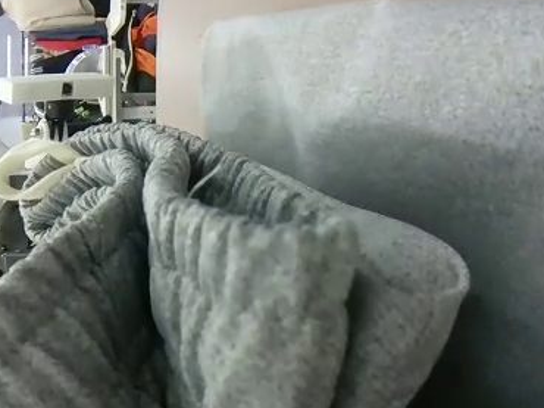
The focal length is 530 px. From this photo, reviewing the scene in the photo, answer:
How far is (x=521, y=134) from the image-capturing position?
0.112m

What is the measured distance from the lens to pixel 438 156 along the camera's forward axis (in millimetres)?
141

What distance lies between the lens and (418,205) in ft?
0.486

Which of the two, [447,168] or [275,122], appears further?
[275,122]

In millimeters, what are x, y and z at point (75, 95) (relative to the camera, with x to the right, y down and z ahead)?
(-117, -68, 303)

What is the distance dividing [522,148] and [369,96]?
0.221ft

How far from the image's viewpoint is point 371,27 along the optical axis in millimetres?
170

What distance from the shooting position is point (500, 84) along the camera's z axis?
0.117 metres

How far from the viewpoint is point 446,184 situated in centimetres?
13.8

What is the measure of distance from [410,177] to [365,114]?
0.032 meters

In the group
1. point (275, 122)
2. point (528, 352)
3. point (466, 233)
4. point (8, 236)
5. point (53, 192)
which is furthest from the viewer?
point (8, 236)

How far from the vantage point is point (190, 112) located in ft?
1.611

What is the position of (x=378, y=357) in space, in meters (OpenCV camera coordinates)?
(0.018, 0.025, 0.085)

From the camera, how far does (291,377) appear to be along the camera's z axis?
0.079 metres

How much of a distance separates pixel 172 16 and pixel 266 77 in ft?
1.221

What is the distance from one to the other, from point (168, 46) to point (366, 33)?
0.482 meters

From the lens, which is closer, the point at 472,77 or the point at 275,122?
the point at 472,77

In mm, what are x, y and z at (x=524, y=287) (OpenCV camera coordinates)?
(57, 18, 111)

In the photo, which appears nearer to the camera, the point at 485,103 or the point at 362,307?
the point at 362,307

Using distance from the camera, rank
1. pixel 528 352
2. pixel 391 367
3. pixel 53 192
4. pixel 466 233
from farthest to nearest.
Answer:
pixel 53 192, pixel 466 233, pixel 528 352, pixel 391 367

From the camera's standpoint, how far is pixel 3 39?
471.5 cm

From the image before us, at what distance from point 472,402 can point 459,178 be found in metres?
0.058

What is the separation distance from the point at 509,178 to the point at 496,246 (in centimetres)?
1.6
